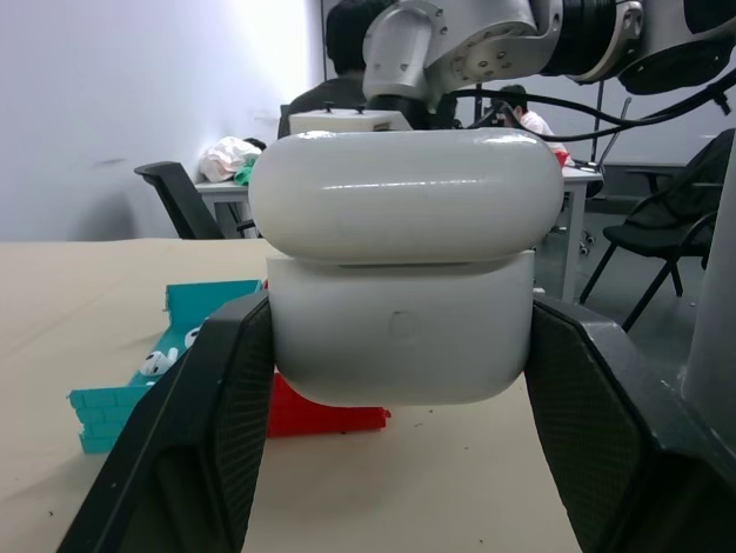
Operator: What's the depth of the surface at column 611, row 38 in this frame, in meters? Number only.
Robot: 0.298
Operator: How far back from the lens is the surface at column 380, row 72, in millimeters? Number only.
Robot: 299
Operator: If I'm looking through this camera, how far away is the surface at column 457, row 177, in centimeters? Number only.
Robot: 7.8
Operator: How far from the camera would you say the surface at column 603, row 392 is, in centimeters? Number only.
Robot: 6.4
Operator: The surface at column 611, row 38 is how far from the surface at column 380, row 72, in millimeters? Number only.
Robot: 152
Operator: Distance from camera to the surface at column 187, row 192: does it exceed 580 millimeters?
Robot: Yes
